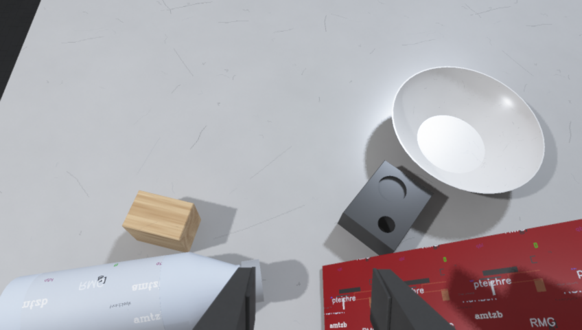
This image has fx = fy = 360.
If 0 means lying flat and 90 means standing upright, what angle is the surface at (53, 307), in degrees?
about 5 deg
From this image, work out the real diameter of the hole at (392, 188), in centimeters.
about 2.5 cm
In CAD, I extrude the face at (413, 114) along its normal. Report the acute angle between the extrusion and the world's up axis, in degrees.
about 39 deg
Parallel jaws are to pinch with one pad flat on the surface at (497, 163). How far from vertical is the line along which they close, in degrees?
about 38 deg
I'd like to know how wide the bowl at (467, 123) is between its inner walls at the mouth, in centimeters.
about 13.7 cm
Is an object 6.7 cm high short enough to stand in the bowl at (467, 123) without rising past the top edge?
no
